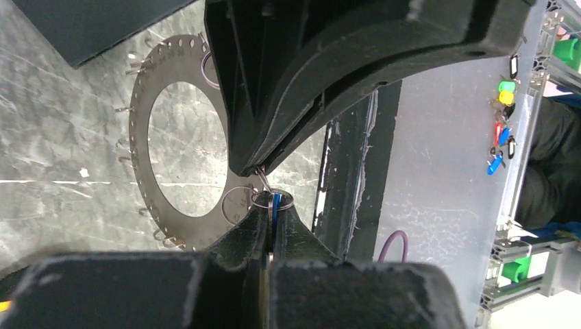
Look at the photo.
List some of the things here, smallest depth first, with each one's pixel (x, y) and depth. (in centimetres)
- green key tag: [505, 86]; 56.6 cm
- yellow key tag: [506, 97]; 57.1 cm
- black key tag: [511, 142]; 61.5 cm

